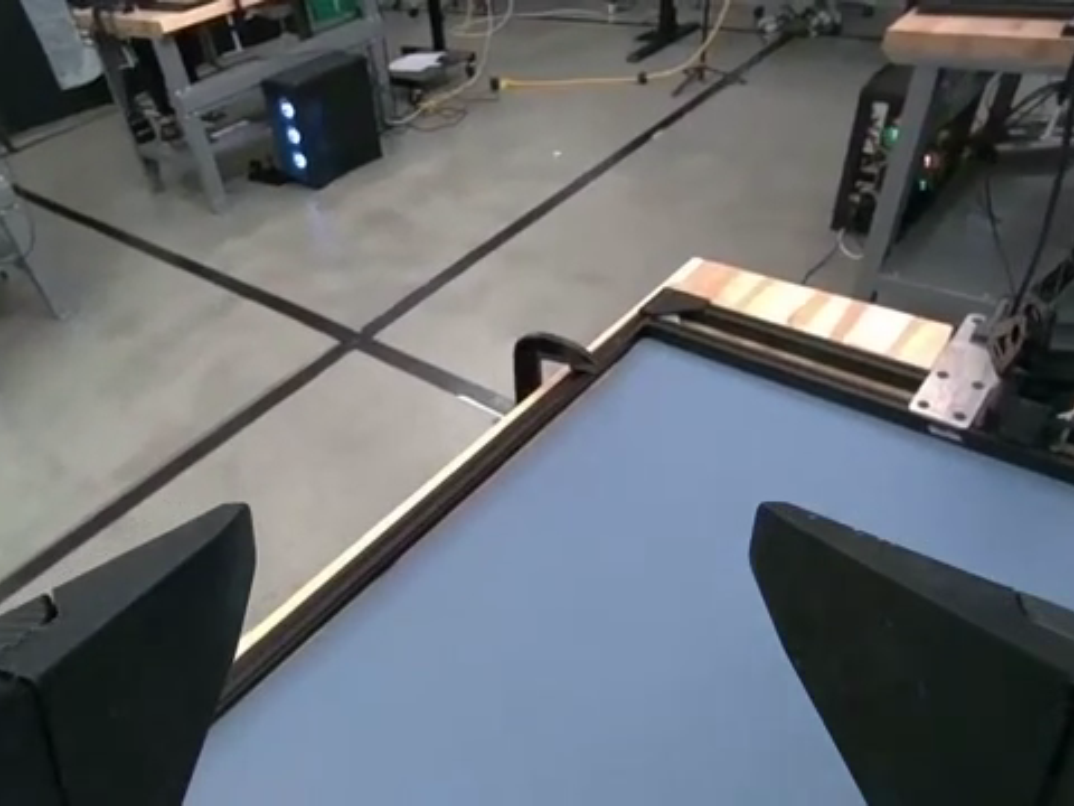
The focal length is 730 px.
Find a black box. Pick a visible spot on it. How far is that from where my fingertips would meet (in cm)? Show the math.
Where the fingertips would meet: at (504, 535), depth ≈ 11.0 cm
Black box: at (323, 90), depth ≈ 323.0 cm
Ahead = object depth − fingertip depth = 323.0 − 11.0 = 312.0 cm
Right of the fingertips ≈ -52.0 cm
Down from the fingertips ≈ -144.6 cm
Straight-line distance = √(ahead² + right² + down²) = √(312.0² + (-52.0)² + (-144.6)²) = 347.8 cm
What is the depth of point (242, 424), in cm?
219.4
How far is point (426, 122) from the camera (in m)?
3.932
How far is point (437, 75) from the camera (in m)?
4.244
